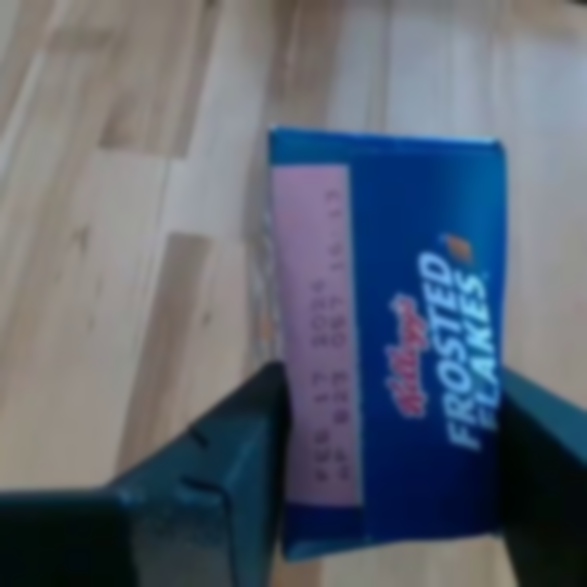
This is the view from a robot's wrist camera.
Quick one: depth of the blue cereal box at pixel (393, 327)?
8.6 cm

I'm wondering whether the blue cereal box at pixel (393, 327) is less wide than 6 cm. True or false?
true

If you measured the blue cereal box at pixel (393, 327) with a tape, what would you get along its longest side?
6.6 cm

